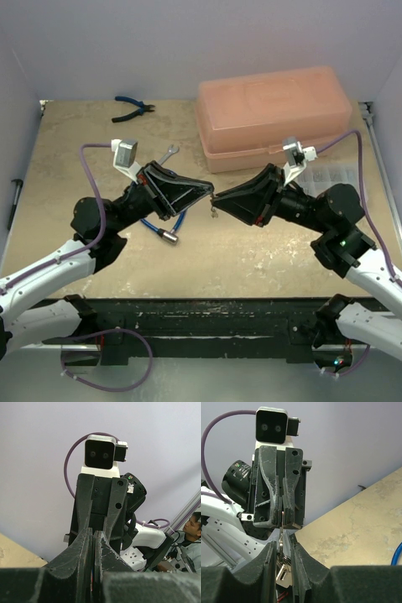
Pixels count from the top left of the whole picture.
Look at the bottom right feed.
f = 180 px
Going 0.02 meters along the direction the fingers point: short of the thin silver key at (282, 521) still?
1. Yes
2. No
2. No
